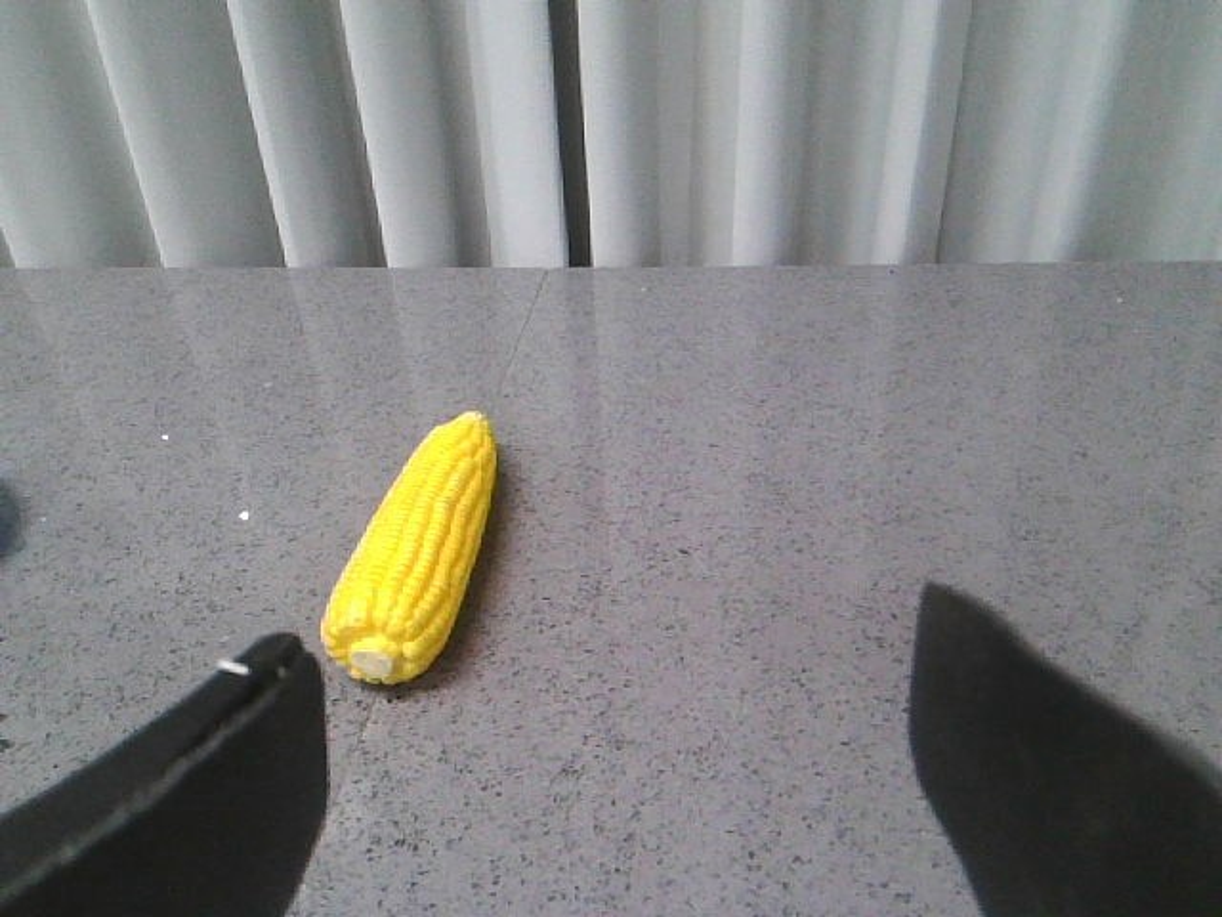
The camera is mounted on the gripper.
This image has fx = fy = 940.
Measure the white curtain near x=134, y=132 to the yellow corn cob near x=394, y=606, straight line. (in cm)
56.0
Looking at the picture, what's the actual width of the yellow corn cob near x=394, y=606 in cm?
4.8
